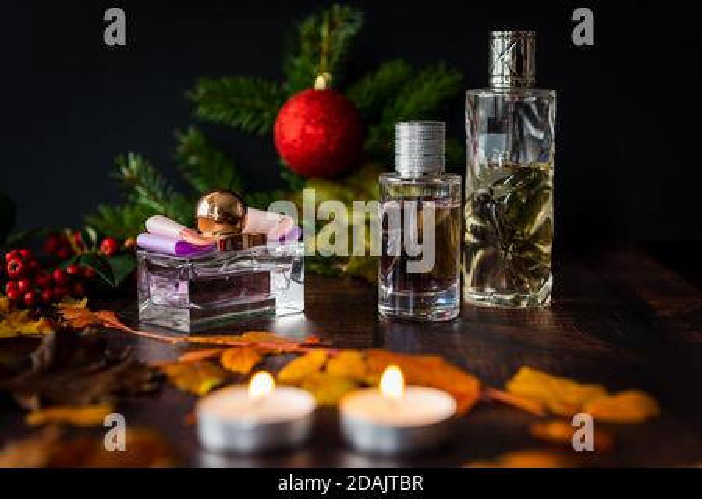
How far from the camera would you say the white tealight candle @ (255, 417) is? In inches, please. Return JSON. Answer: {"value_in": 21.9}
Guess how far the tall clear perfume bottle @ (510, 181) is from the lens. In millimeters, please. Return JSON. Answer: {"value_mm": 734}
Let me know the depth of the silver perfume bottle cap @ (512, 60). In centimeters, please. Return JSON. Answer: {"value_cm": 72.4}
